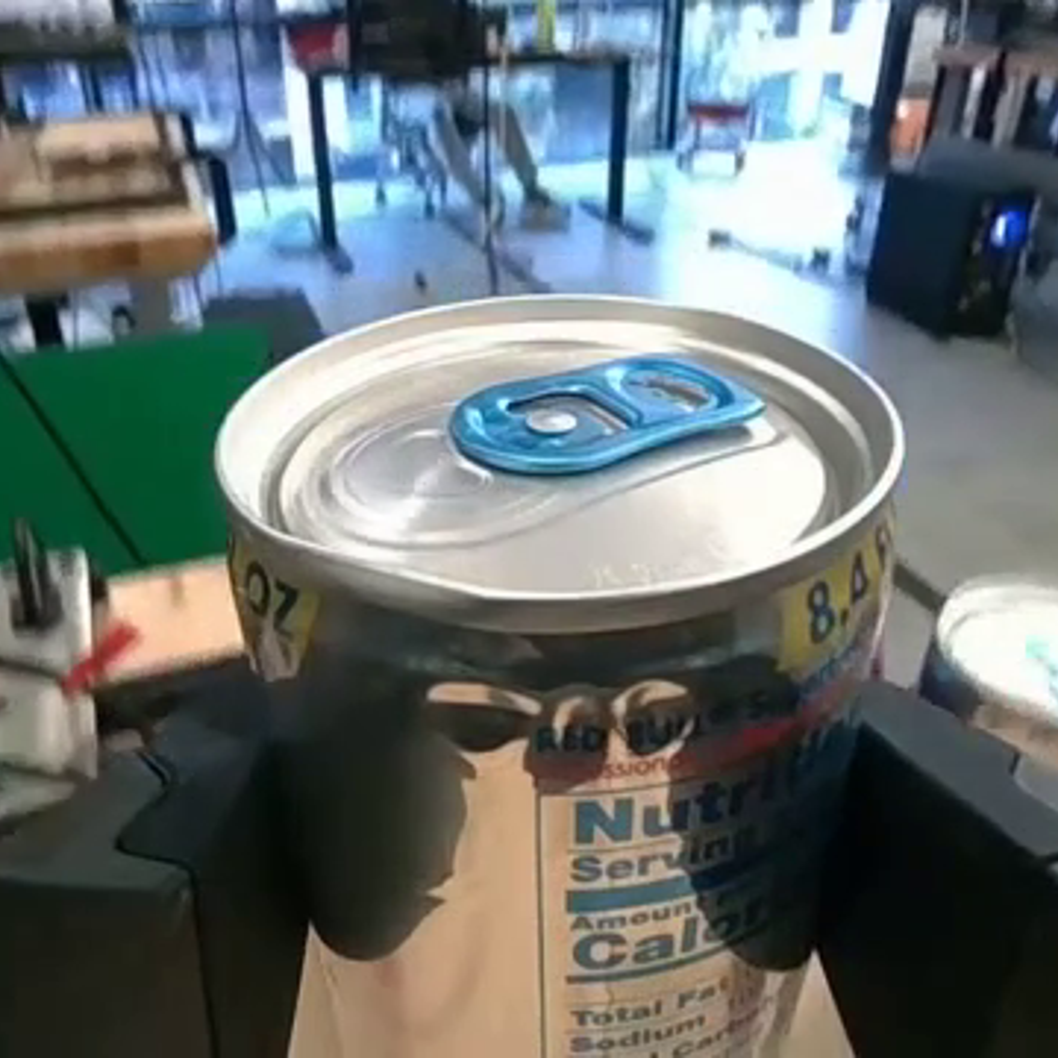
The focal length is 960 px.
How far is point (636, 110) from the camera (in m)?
4.47
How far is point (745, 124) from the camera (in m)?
4.59
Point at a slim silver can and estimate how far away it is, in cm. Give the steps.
Pixel: (559, 486)
Opposite edges: (265, 677), (865, 677)
Size in the image = 865 - 265 = 600 px
Real size ≈ 4.6 cm
Depth = focal length × real size / size in the image = 960 × 4.6 / 600 = 7.4 cm
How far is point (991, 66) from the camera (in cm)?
301.2
